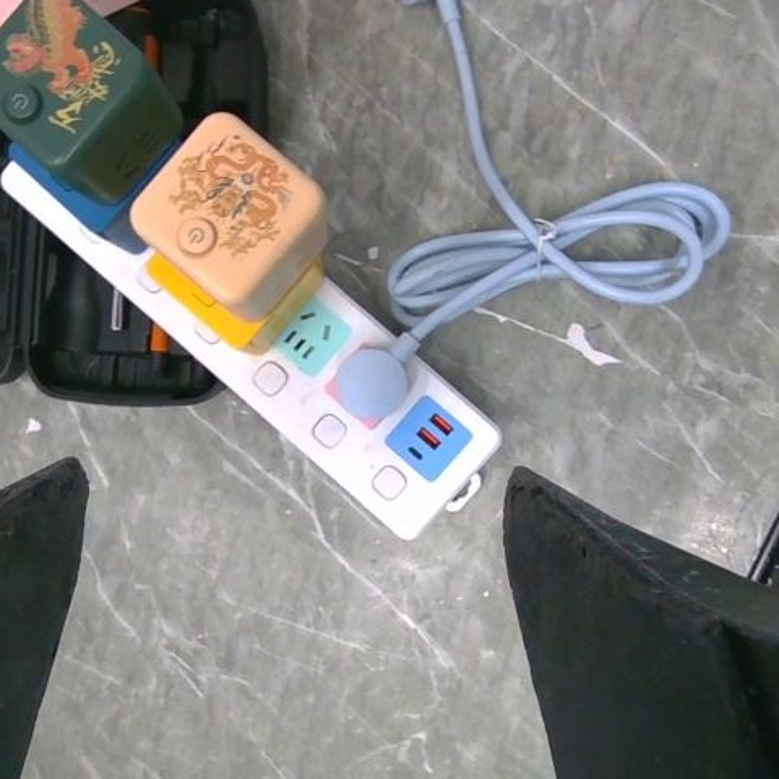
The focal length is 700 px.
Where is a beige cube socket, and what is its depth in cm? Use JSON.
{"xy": [231, 215], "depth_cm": 25.3}
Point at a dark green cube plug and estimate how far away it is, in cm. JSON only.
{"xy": [59, 80], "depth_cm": 25.4}
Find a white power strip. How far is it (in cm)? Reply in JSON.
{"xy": [403, 461], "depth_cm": 37.1}
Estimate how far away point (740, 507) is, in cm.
36.7
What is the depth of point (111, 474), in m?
0.465
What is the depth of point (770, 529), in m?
0.363
